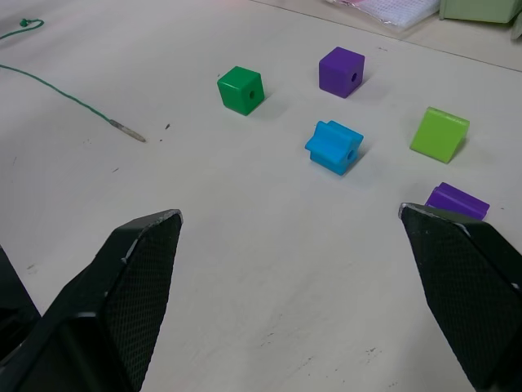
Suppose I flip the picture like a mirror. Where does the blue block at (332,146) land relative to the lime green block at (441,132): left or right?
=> Right
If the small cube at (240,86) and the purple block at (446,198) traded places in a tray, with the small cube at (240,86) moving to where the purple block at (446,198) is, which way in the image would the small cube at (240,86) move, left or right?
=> Right
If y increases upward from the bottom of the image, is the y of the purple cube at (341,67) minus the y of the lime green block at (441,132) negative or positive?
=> Positive
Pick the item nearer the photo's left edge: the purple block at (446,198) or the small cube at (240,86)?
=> The small cube
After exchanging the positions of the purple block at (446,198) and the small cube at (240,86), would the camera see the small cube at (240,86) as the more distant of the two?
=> No
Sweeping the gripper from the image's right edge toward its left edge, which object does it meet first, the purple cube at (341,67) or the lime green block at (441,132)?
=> The lime green block
